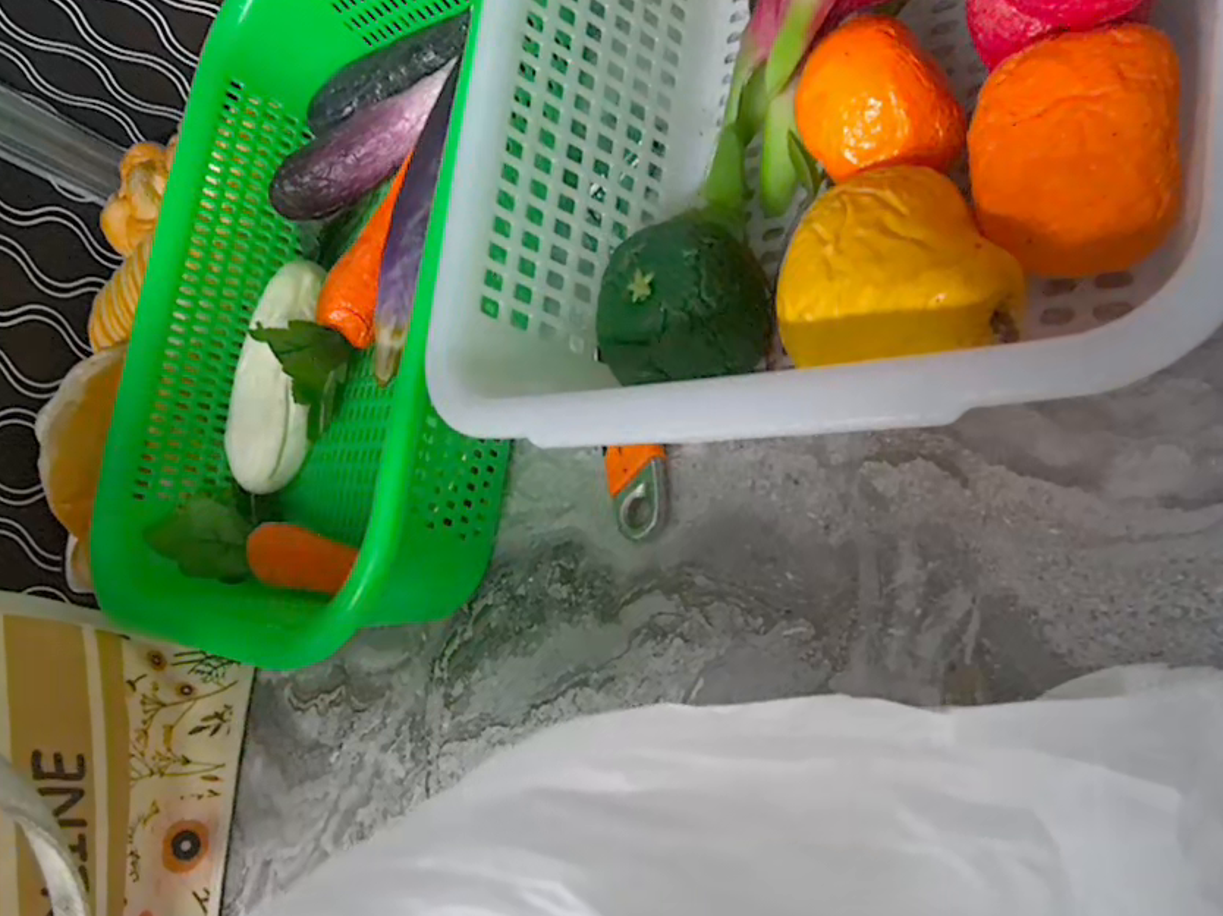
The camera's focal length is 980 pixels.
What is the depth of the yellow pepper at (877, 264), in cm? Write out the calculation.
True size ≈ 6.4 cm
Opposite edges: (779, 276), (1002, 249)
Apparent size = √((1002 - 779)² + (276 - 249)²) = 225 px
Distance = focal length · true size / apparent size = 980 · 6.4 / 225 = 27.9 cm
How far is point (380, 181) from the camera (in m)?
0.576
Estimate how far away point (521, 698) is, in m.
0.447
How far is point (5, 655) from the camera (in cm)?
49.8
